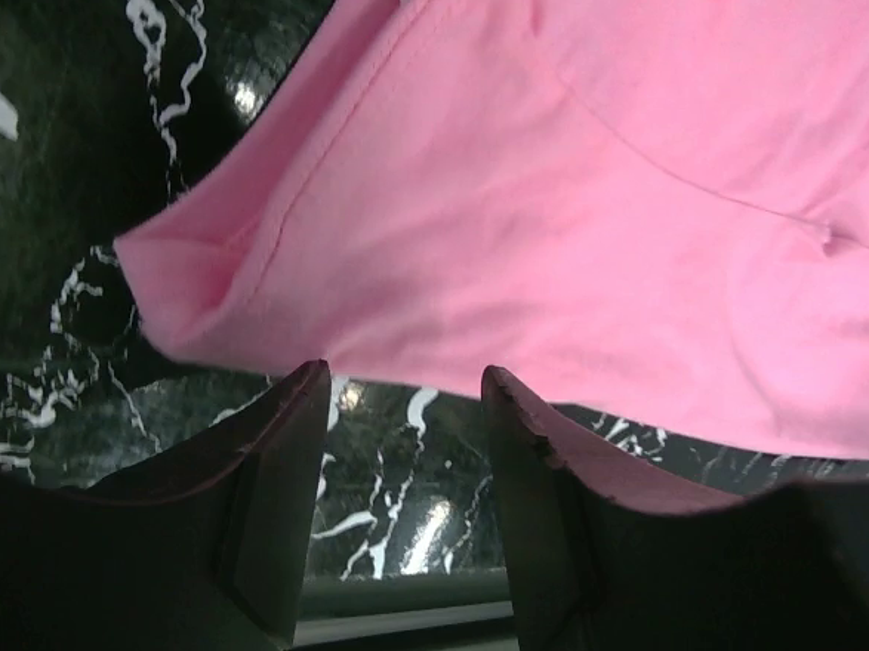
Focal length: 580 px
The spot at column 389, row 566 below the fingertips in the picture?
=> yes
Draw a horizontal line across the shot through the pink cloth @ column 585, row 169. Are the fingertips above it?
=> no
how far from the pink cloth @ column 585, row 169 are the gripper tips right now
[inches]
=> about 3 in
